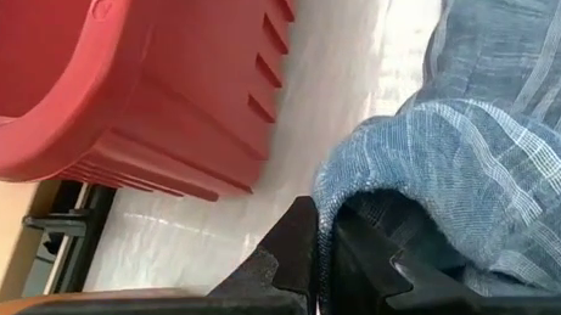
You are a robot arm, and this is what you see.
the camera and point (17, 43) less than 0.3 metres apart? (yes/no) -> no
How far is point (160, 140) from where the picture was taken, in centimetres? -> 19.3
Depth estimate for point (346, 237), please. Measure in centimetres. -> 8.0
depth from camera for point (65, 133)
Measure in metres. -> 0.129
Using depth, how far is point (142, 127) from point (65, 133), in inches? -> 1.9
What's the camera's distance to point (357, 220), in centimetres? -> 8.9
